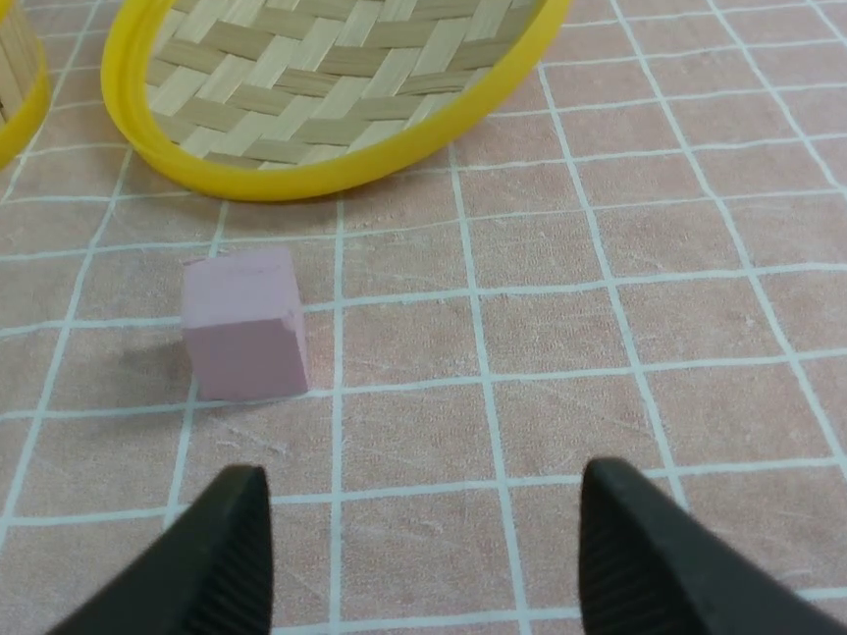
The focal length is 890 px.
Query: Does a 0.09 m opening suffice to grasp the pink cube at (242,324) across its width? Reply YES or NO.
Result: YES
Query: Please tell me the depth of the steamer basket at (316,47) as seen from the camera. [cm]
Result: About 42.7 cm.
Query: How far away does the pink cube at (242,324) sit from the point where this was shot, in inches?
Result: About 10.6 in from the camera.
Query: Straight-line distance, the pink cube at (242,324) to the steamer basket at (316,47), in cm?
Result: roughly 20.3 cm
